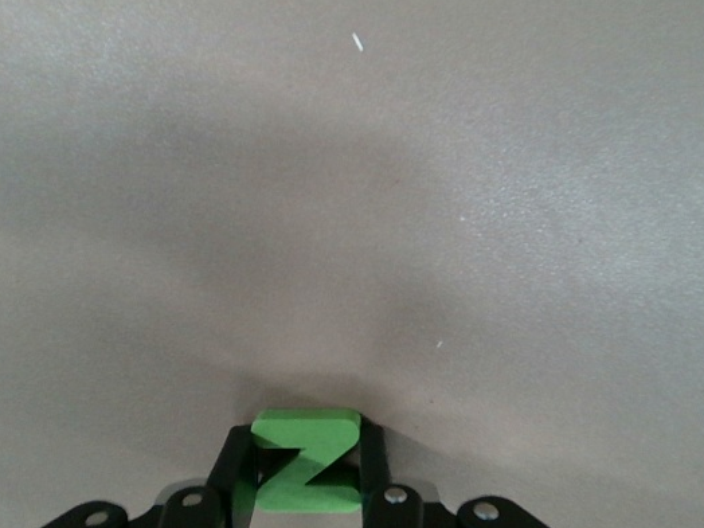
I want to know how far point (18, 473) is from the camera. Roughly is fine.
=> Looks like 16 centimeters.
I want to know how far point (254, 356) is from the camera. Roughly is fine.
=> Looks like 15 centimeters.
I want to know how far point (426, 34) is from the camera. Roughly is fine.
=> Looks like 14 centimeters.
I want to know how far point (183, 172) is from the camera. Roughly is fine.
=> Looks like 15 centimeters.
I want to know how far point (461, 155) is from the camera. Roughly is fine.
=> Looks like 14 centimeters.
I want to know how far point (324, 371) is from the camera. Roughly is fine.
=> Looks like 15 centimeters.
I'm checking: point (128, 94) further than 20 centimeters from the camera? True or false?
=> false
